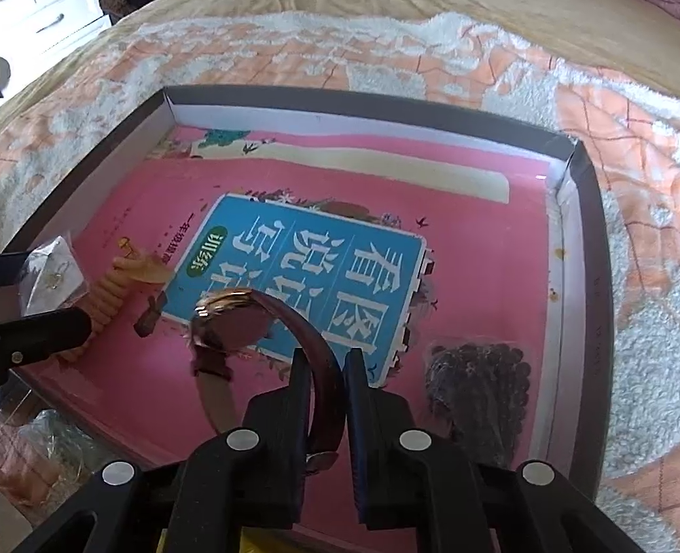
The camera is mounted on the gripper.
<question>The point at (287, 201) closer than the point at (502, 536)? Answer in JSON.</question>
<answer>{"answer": false}</answer>
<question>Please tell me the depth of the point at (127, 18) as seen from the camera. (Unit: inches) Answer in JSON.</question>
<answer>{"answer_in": 24.7}</answer>
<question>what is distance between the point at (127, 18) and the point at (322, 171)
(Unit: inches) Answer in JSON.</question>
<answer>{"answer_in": 29.4}</answer>
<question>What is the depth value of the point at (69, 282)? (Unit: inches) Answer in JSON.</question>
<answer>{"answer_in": 6.2}</answer>
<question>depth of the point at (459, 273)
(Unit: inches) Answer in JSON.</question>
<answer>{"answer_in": 7.5}</answer>
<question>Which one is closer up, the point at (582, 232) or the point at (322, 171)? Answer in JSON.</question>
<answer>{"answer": "point at (582, 232)"}</answer>
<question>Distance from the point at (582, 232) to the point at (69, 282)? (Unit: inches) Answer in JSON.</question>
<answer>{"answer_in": 9.9}</answer>
